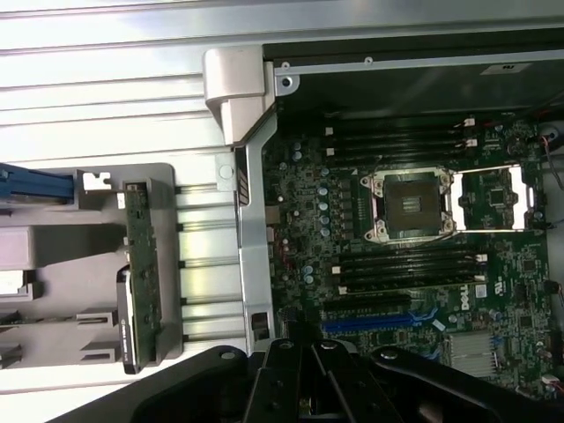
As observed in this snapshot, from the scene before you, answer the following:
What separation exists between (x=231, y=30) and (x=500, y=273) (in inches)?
15.07

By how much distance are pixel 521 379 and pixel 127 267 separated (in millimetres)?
410

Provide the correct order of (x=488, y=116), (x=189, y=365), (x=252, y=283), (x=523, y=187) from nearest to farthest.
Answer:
(x=189, y=365)
(x=252, y=283)
(x=523, y=187)
(x=488, y=116)

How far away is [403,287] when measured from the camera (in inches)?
13.86

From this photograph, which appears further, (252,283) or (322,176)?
(322,176)

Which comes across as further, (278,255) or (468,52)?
(278,255)

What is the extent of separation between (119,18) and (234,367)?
0.40m

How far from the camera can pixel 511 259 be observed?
36.0cm

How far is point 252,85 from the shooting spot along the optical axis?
20.3 cm

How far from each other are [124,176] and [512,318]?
433 mm

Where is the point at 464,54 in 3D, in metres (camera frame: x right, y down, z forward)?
(0.112, -0.098, 0.209)

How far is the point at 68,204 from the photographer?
0.32 meters

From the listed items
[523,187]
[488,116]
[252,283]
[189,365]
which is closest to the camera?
[189,365]

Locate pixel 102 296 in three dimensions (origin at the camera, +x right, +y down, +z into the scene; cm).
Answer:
(-18.7, 8.4, 36.2)

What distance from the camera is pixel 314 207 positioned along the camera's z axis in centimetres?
35.3

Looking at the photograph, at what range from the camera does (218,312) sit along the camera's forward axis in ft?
1.21

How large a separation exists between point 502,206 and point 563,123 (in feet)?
0.40

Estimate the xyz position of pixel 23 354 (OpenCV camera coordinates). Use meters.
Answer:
(-0.270, 0.145, 0.359)

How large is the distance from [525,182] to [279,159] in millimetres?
227

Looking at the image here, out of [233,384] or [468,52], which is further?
[468,52]

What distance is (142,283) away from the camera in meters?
0.30

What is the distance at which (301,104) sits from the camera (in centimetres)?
28.7

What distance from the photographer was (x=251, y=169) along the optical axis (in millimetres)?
218
